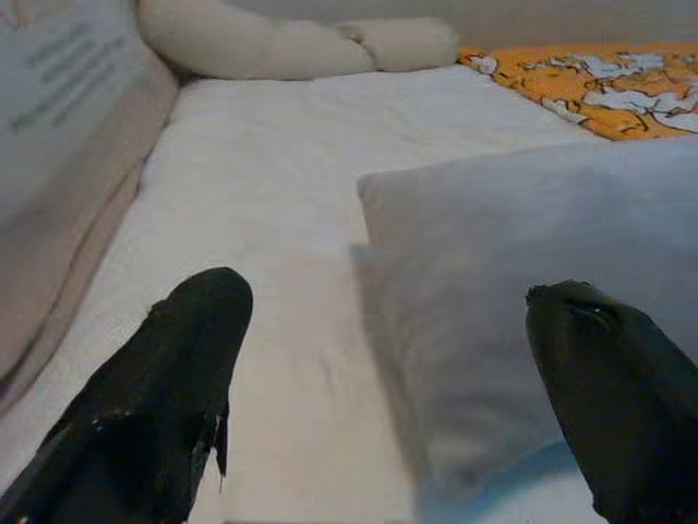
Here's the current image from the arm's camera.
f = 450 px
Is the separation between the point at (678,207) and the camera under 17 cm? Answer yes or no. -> no
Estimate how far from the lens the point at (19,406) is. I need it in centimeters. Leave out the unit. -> 29.8
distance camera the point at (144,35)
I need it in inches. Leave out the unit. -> 32.8
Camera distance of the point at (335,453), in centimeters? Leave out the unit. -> 26.6
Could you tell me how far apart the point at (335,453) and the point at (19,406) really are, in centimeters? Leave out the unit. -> 21.4
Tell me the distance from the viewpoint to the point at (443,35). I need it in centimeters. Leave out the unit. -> 101.9
